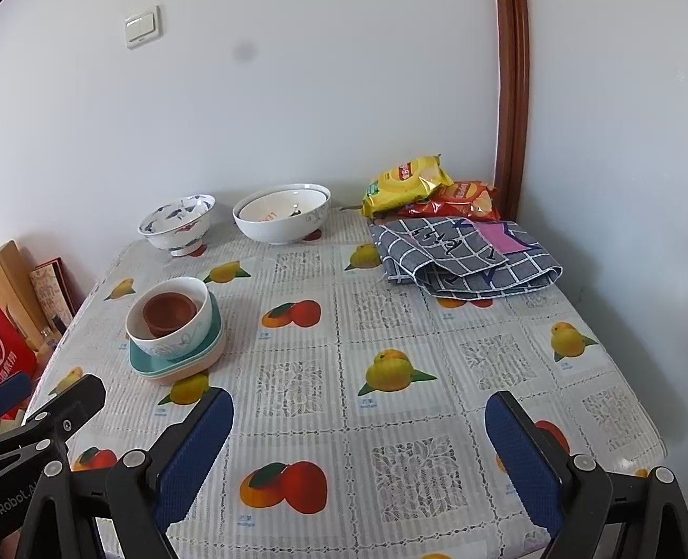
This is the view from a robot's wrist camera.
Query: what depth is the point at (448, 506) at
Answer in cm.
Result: 22 cm, roughly.
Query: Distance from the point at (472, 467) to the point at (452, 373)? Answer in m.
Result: My estimate is 0.12 m.
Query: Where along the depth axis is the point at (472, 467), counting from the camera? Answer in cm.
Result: Roughly 25 cm.
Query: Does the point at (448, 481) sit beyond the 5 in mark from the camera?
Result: Yes
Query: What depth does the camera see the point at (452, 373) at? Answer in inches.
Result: I'd estimate 14 in.
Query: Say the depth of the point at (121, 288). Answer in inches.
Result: The point at (121, 288) sits about 22 in away.
